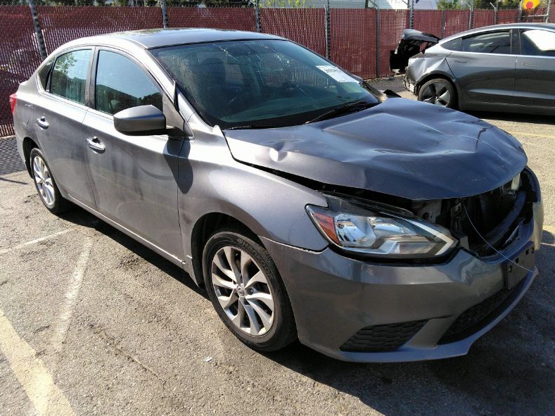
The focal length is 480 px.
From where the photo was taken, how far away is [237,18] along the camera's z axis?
11462 mm

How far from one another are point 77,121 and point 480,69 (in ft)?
21.4

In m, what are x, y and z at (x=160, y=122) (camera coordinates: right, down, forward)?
(-0.68, -0.49, 2.80)

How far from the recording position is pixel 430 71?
327 inches

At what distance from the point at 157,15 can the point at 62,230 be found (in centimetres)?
716

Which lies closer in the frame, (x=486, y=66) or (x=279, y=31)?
(x=486, y=66)

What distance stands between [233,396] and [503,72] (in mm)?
7109

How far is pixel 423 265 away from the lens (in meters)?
2.10

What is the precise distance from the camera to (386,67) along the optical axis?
14.9 meters

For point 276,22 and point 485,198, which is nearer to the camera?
point 485,198

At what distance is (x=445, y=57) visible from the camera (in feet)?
26.9

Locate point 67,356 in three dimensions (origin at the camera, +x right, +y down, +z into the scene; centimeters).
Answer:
(-123, 87, 281)

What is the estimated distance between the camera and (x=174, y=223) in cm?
296

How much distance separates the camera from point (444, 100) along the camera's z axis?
8303mm

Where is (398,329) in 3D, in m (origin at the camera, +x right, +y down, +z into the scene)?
(0.55, 0.55, 2.18)

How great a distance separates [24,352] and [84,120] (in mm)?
1718

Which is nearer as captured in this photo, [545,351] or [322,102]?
[545,351]

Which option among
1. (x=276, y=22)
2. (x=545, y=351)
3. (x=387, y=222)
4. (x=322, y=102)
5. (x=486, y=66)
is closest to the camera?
(x=387, y=222)

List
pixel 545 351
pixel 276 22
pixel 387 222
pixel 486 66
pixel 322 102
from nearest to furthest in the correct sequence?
pixel 387 222 → pixel 545 351 → pixel 322 102 → pixel 486 66 → pixel 276 22

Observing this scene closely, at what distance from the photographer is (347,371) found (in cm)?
257

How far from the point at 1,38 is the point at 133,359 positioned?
8218 millimetres

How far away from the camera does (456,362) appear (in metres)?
2.55

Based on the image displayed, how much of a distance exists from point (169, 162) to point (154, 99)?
1.52 ft
